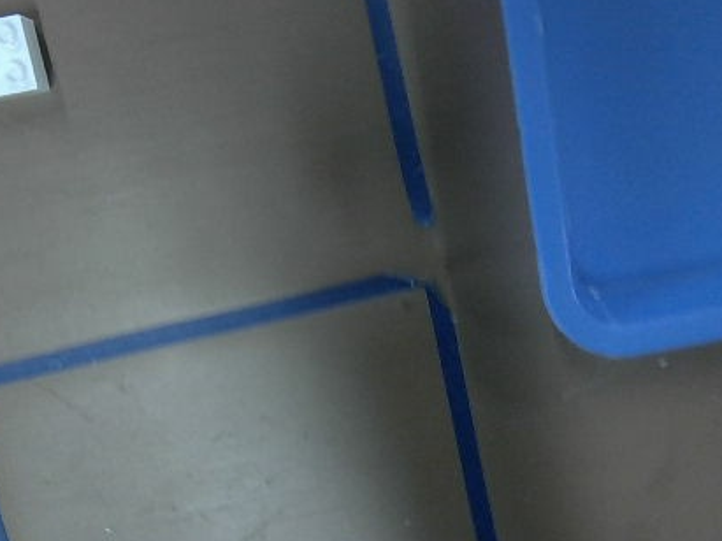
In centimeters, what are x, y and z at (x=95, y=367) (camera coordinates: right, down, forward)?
(-12.9, 4.8, 39.0)

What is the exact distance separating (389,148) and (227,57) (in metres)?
0.085

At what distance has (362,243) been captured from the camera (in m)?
0.391

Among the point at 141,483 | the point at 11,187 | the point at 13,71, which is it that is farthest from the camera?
the point at 141,483

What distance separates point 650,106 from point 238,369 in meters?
0.232

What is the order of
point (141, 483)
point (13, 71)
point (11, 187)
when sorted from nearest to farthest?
point (13, 71), point (11, 187), point (141, 483)

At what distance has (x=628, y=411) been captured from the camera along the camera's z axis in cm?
41.6

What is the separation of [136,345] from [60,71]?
13.3 centimetres

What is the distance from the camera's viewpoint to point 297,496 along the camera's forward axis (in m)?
0.410

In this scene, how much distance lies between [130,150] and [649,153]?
24.3 centimetres

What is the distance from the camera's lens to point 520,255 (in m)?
0.398

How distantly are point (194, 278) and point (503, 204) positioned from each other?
0.498 feet

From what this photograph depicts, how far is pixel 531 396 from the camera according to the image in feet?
1.347

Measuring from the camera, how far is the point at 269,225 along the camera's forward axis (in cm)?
38.6

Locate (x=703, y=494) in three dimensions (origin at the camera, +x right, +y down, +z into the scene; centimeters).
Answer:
(17.6, 11.5, 42.7)

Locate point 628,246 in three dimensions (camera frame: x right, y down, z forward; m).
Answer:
(0.128, -0.011, 0.400)

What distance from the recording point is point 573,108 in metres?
0.386

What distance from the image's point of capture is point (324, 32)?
373 mm

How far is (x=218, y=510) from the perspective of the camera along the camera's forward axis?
40.8 centimetres

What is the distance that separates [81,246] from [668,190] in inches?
11.03

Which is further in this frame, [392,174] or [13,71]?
[392,174]

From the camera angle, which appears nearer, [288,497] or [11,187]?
[11,187]

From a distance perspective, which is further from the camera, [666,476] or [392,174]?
[666,476]
